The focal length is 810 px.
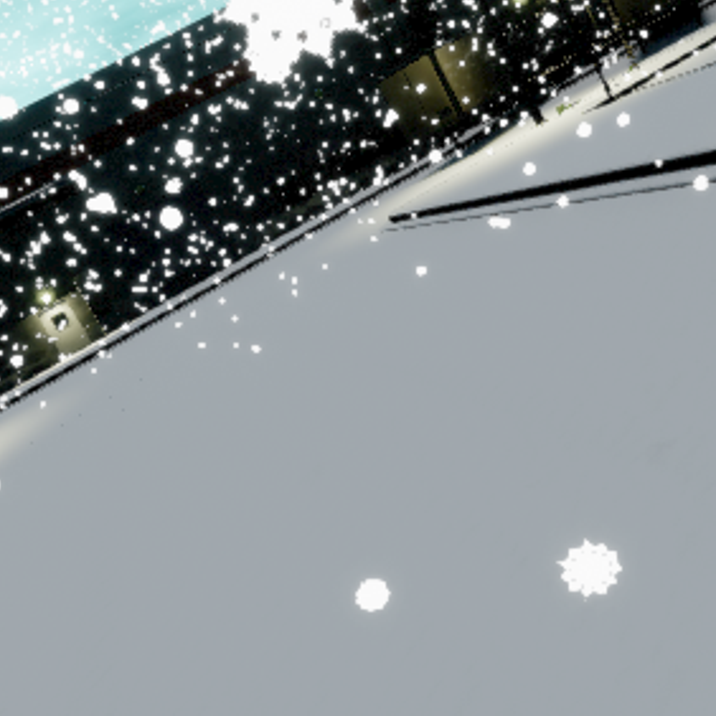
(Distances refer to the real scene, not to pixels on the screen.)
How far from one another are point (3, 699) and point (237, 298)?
65.0ft

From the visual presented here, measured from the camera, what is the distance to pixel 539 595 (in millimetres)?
4181

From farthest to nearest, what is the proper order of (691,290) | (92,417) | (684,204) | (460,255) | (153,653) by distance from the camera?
(92,417), (460,255), (684,204), (691,290), (153,653)

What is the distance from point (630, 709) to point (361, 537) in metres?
2.75

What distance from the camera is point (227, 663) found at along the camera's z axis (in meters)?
5.13

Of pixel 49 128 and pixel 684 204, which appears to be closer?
pixel 684 204

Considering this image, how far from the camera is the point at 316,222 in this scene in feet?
118

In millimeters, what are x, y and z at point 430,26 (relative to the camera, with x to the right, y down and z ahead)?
(3805, -17857, 42832)

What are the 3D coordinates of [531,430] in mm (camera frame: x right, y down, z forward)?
(1253, 508, 6003)

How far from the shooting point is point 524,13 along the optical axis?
36544mm

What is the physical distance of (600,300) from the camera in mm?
7867

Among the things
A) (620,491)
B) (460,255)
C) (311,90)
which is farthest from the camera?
(311,90)

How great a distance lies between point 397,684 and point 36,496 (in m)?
10.3

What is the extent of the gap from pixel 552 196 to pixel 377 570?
9.89m

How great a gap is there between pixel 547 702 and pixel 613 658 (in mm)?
337

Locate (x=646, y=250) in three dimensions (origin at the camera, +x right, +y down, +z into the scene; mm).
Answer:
(3013, -1161, 8623)

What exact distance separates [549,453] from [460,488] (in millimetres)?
654

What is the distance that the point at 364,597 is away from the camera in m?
2.07

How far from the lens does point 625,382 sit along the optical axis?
594cm

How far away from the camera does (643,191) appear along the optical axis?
11008 millimetres

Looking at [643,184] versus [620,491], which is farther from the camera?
[643,184]

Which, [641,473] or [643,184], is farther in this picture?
[643,184]

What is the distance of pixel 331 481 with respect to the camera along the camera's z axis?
710 cm
